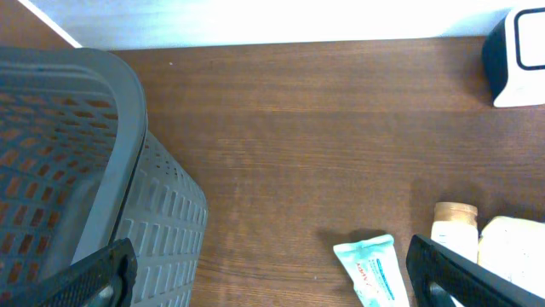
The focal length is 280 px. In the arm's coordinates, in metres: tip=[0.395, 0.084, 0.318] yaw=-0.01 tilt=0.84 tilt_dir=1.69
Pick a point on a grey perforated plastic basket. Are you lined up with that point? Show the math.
Grey perforated plastic basket: pixel (116, 191)
Where the gripper would land if lowered straight down: (304, 259)
Offset right in the image ~ -0.102 m
Offset up in the image ~ 0.036 m
Image right, in the arm's axes = (cos(yaw), sin(yaw)) = (cos(-0.01), sin(-0.01)) = (1.000, -0.010)
Image up, in the arm's axes = (-sin(yaw), cos(yaw)) = (0.010, 1.000)
Move = offset right * image right + offset up * image up = -0.102 * (1.000, -0.010) + 0.036 * (0.010, 1.000) = (-0.102, 0.037) m
New position = tip + move = (0.395, 0.084) + (-0.102, 0.037) = (0.293, 0.121) m
Distance to move = sqrt((-0.102)**2 + 0.037**2) = 0.109 m
Lined up (within 0.02 m)? 0.109 >= 0.02, so no
